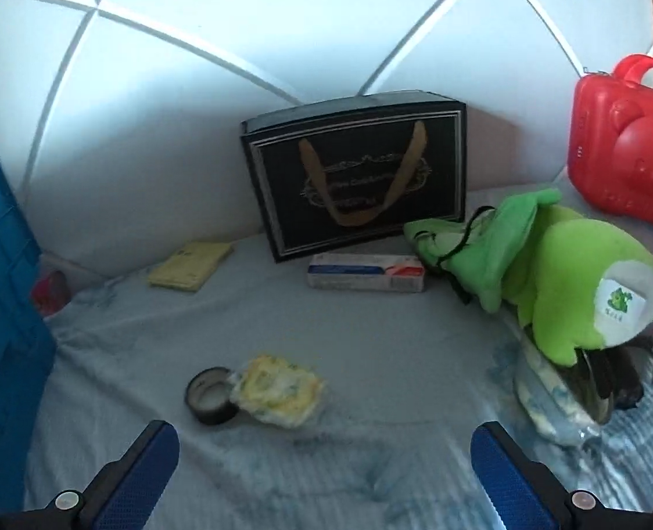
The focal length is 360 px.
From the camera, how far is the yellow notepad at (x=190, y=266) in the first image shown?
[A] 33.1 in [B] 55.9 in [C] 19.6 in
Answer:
C
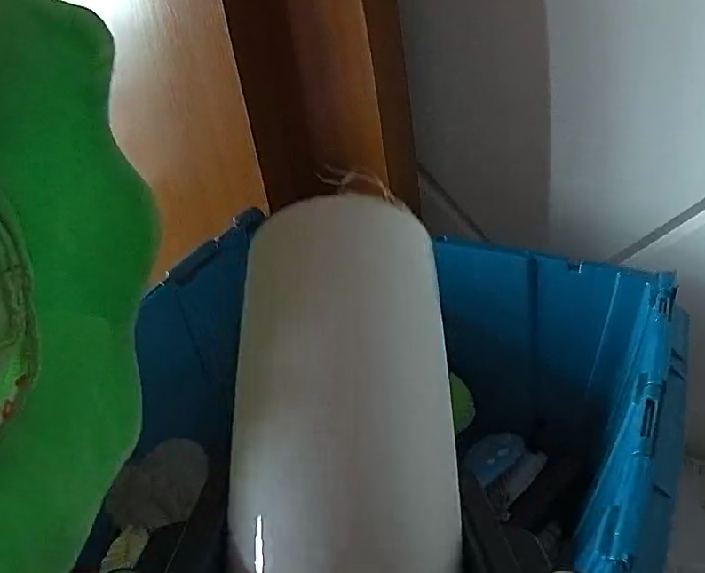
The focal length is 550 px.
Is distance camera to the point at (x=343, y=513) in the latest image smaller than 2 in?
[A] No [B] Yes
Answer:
A
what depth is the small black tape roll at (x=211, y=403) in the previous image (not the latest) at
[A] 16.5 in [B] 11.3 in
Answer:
B
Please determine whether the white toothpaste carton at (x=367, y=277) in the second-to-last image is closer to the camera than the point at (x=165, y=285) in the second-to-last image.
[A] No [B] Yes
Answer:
B
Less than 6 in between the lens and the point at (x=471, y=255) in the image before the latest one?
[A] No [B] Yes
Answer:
A
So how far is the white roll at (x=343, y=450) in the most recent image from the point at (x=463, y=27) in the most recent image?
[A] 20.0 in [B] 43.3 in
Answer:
A
